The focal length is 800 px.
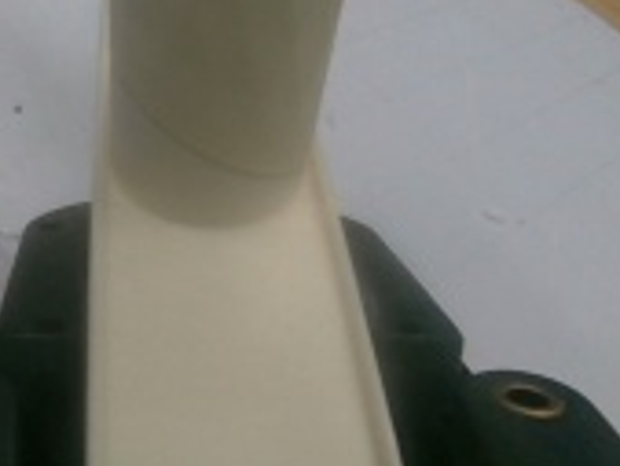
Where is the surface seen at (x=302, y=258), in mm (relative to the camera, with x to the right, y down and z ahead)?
(-1, 3, 91)

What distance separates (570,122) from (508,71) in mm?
30

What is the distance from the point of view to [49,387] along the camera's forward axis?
3.01 inches

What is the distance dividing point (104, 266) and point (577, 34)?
33.1cm

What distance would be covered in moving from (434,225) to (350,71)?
0.231 ft

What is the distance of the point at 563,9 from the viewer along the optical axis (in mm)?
387

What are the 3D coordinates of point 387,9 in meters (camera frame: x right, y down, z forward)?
(0.028, -0.089, 0.333)

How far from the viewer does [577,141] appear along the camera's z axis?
319mm

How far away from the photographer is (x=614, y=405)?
0.238 meters

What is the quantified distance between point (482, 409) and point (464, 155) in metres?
0.218

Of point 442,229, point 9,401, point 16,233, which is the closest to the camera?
point 9,401

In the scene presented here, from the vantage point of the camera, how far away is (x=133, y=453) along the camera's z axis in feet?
0.234

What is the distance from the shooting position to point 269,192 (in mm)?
95

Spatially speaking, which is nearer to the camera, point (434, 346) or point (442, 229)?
point (434, 346)

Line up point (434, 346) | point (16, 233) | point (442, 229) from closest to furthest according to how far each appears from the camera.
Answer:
point (434, 346) < point (16, 233) < point (442, 229)

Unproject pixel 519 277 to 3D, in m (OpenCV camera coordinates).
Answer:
(0.060, 0.013, 0.257)

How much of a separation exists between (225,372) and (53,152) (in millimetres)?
153

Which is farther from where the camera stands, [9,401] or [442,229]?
[442,229]

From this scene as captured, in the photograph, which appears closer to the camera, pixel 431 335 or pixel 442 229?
pixel 431 335

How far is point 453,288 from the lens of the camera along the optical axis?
242 mm

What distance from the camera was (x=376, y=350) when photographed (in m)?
0.087

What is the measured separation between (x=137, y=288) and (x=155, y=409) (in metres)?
0.015

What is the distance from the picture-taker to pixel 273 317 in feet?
0.279
